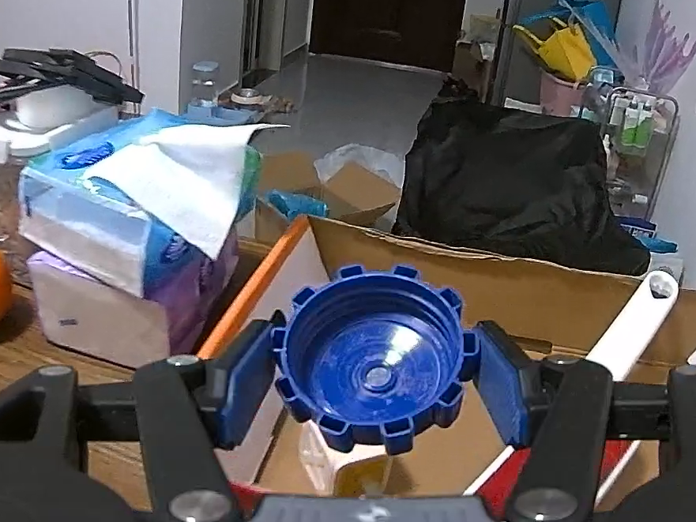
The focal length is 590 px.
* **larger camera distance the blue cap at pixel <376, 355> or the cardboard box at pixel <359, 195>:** cardboard box
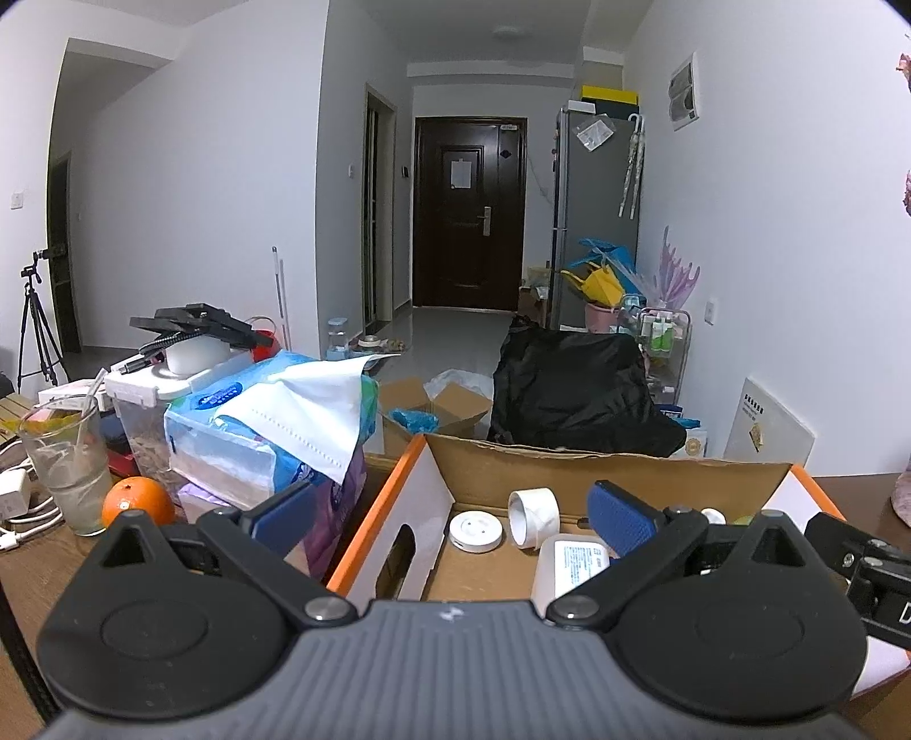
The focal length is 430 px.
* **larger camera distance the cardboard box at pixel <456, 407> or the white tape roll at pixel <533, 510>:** cardboard box
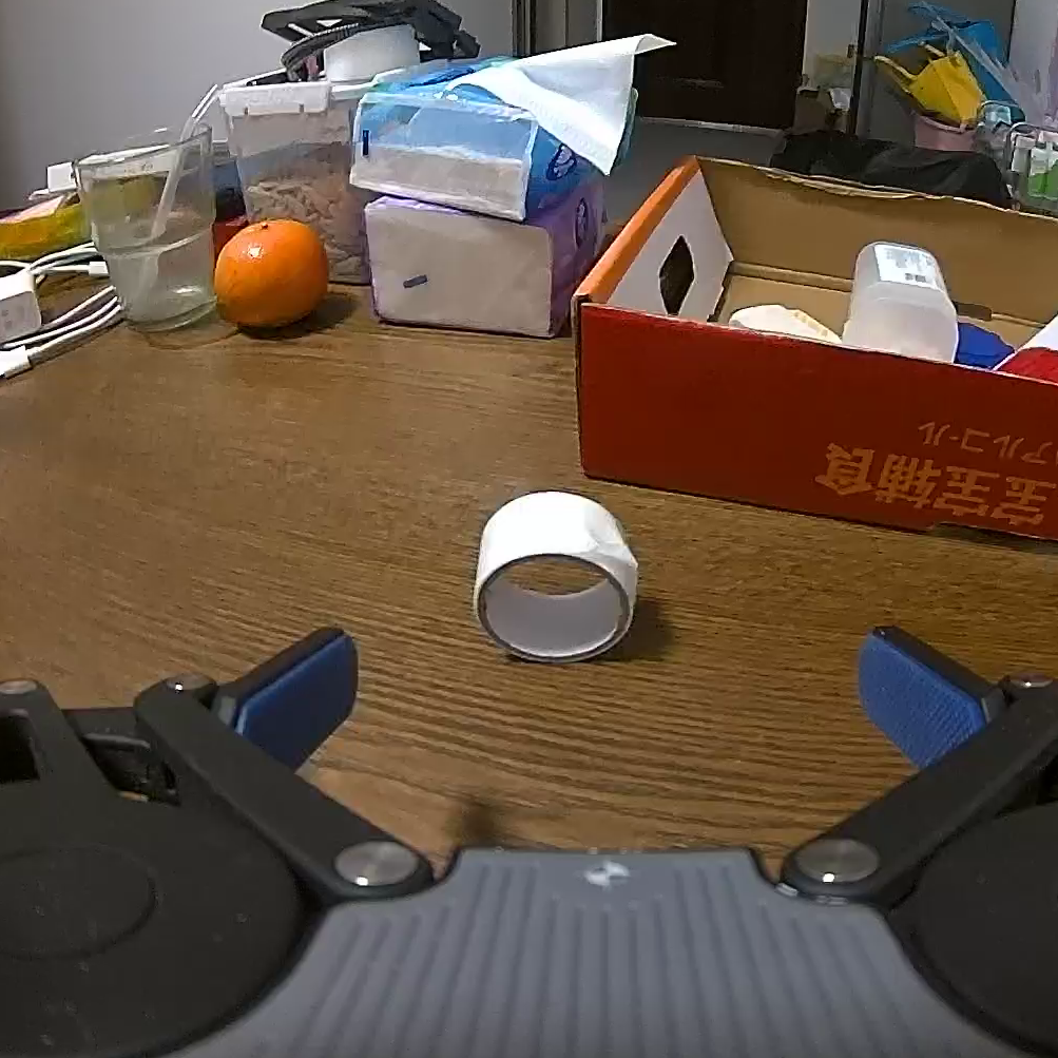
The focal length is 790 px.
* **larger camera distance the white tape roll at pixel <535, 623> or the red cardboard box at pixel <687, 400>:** red cardboard box
